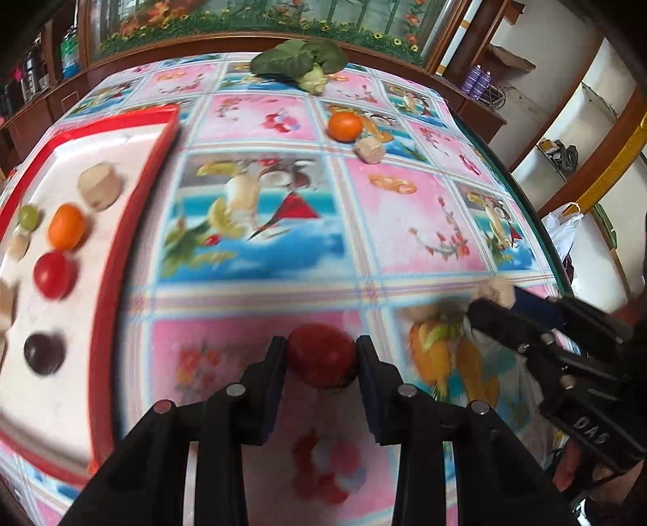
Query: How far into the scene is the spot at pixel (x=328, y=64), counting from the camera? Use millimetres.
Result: about 276 mm
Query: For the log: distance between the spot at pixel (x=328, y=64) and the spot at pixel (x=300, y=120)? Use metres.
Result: about 0.161 m
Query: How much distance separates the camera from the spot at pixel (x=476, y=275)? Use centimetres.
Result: about 19.0 cm
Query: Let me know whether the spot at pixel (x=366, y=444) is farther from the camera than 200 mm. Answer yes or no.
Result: no
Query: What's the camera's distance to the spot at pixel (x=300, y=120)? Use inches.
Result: about 9.3 in
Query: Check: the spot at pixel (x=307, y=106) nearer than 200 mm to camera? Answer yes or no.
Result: no
